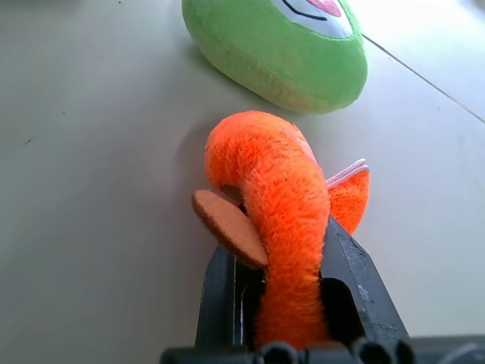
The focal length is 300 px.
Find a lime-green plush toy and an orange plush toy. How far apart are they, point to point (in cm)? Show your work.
Lime-green plush toy: at (293, 51), depth: about 12.5 cm
Orange plush toy: at (260, 159), depth: about 7.6 cm
Difference in the image plane: about 5.2 cm
Depth difference = 12.5 - 7.6 = 4.9 cm
Straight-line distance = sqrt(difference in the image plane^2 + depth difference^2) = sqrt(5.2^2 + 4.9^2) = 7.1 cm
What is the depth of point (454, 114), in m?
0.238
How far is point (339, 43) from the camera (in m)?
0.131
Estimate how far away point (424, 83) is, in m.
0.238
